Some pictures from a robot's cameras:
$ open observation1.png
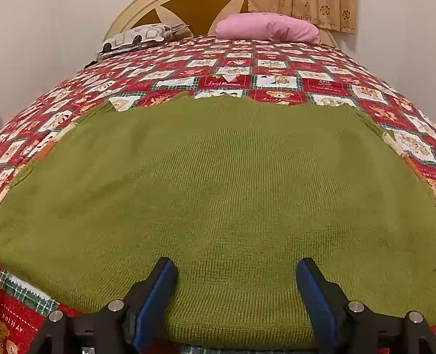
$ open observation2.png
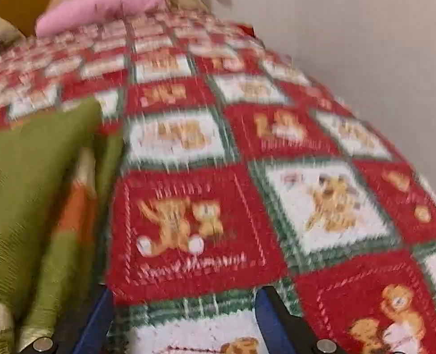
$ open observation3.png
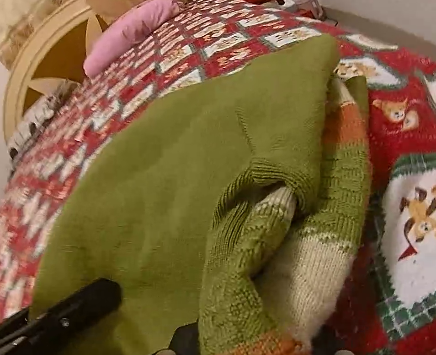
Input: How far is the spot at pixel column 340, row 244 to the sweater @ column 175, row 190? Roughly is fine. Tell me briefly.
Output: It's about 99 millimeters.
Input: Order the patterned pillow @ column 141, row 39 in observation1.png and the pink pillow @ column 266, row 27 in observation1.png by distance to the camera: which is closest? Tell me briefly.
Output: The pink pillow, by the look of it.
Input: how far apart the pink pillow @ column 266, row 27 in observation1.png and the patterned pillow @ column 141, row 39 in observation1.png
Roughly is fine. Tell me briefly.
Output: 765 millimeters
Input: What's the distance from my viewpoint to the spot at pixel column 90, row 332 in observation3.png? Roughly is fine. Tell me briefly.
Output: It's roughly 134 millimeters from the lens.
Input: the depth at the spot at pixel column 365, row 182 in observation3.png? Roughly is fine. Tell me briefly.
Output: 108 millimeters.
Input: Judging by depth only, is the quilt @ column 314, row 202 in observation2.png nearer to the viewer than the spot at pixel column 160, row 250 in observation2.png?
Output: No
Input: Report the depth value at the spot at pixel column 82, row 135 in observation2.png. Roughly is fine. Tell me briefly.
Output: It's about 165 millimeters away.
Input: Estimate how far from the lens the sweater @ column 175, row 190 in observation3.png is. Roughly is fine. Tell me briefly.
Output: 162 millimeters.
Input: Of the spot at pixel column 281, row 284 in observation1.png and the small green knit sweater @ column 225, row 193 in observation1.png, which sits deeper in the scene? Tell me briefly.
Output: The small green knit sweater @ column 225, row 193 in observation1.png is the more distant one.
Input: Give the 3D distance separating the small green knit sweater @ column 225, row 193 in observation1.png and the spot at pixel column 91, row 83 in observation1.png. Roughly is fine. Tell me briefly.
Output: About 750 millimeters, straight-line.
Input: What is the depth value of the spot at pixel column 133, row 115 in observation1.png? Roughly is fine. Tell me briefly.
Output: Looks like 262 millimeters.
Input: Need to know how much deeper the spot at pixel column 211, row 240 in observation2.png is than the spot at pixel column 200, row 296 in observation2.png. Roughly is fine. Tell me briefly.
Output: About 27 millimeters further away.
